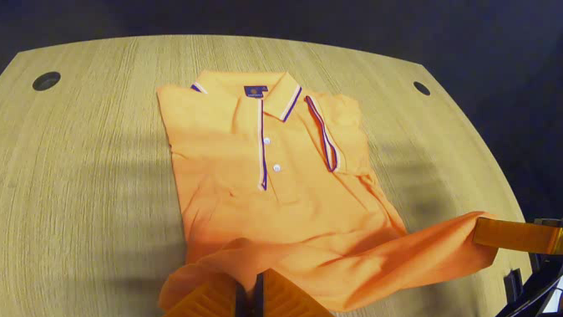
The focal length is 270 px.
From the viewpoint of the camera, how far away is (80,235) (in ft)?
0.716

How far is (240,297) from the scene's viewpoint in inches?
4.33

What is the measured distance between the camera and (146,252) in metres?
0.235

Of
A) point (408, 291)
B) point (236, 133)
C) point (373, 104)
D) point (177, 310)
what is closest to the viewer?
point (177, 310)

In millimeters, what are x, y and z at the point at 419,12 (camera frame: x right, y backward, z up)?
(354, -502, 399)

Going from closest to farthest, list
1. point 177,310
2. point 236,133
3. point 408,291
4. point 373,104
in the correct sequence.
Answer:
1. point 177,310
2. point 408,291
3. point 236,133
4. point 373,104

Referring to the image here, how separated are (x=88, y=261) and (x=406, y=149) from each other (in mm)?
526

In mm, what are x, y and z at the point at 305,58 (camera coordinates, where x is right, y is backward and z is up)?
(57, -550, 247)

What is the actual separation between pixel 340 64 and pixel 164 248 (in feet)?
1.812

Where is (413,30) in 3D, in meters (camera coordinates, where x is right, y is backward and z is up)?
(0.357, -0.567, 0.374)

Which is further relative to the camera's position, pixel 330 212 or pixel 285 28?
pixel 285 28

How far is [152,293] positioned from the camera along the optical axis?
21.0 centimetres

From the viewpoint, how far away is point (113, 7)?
37.3 centimetres

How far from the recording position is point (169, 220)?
0.264m

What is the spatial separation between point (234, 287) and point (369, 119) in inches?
17.13

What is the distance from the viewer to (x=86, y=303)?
0.577 ft

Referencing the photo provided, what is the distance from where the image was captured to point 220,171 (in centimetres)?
31.4

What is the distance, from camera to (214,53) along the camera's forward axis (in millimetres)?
481

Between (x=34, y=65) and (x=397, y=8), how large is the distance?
0.823 m

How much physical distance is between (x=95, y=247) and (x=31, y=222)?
0.101 meters

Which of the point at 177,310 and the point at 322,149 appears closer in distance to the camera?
the point at 177,310

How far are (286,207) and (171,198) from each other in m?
0.133

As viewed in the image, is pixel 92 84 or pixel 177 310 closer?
pixel 177 310
